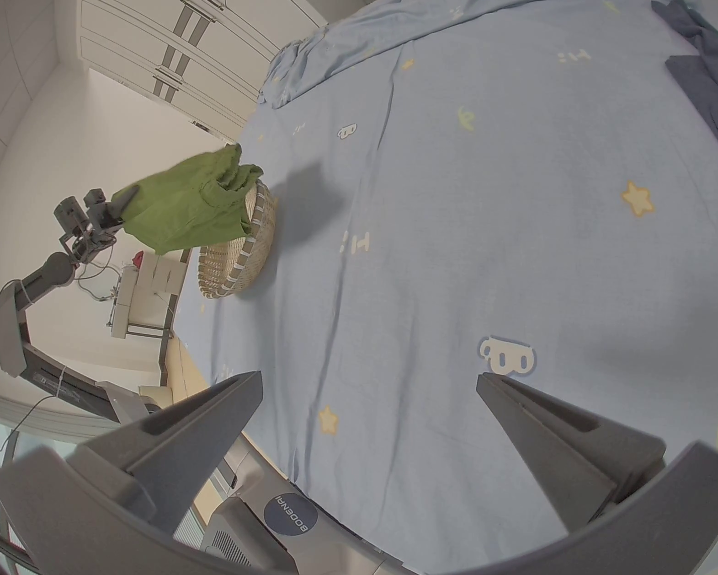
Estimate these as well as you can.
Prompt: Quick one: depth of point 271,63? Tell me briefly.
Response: It's 719 mm away.

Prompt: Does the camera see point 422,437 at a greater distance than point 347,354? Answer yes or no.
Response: No.

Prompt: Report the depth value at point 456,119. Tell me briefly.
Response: Roughly 262 mm.

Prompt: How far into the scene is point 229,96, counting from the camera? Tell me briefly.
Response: About 1246 mm.

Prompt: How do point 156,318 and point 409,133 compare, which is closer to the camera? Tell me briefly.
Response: Point 409,133 is closer.

